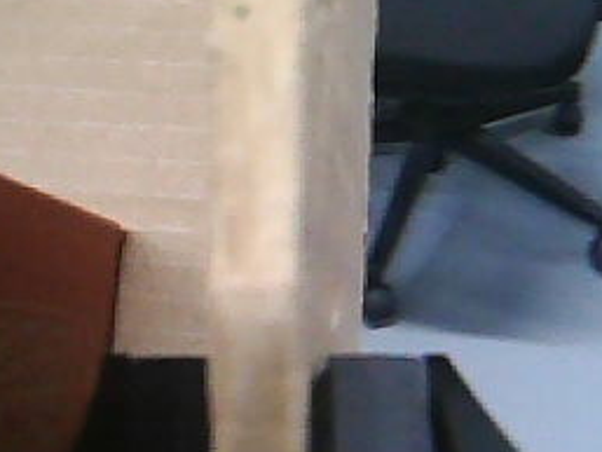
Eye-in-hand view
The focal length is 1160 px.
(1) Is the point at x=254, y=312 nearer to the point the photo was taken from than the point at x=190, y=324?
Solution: Yep
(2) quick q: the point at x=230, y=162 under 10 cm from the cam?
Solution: Yep
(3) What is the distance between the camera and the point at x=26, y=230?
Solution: 20.4 cm
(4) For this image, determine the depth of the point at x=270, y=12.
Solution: 8.7 cm
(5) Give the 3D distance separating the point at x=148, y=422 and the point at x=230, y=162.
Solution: 2.6 cm
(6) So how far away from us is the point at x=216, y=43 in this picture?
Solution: 8.7 cm
